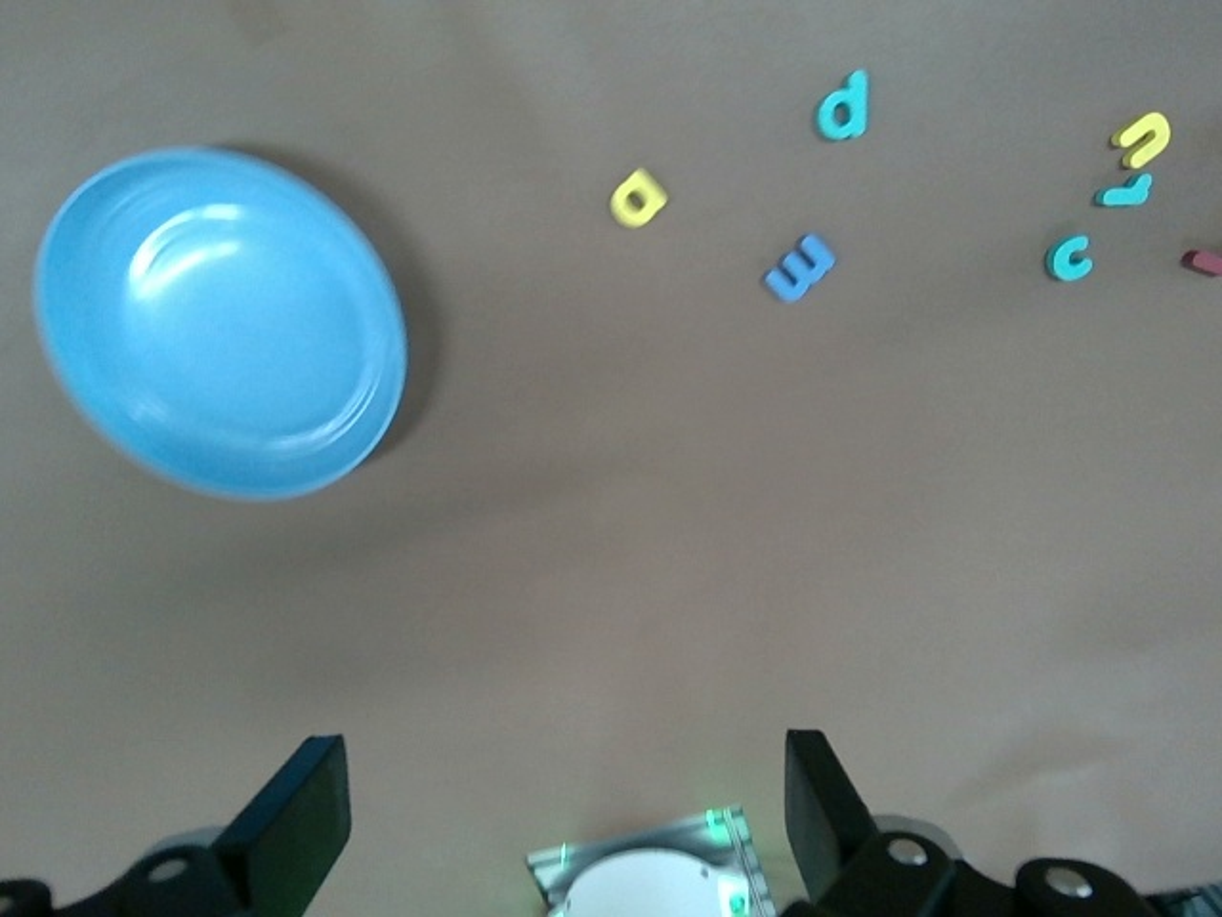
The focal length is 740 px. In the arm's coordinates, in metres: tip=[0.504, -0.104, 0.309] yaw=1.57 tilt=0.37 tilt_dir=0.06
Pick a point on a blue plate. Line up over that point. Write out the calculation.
Blue plate: pixel (222, 323)
Going straight down, the gripper lands at: (584, 340)
Gap right in the image ≈ -0.212 m
Gap up in the image ≈ 0.018 m
Image right, in the arm's axes = (cos(yaw), sin(yaw)) = (cos(1.57), sin(1.57)) = (0.001, 1.000)
Image up, in the arm's axes = (-sin(yaw), cos(yaw)) = (-1.000, 0.001)
Move = gap right · image right + gap up · image up = -0.212 · (0.001, 1.000) + 0.018 · (-1.000, 0.001) = (-0.018, -0.212) m
New position = tip + move = (0.504, -0.104) + (-0.018, -0.212) = (0.486, -0.316) m
Distance to move = √((-0.018)² + (-0.212)²) = 0.213 m
Lined up before the move (within 0.02 m)? 0.213 ≥ 0.02, so no
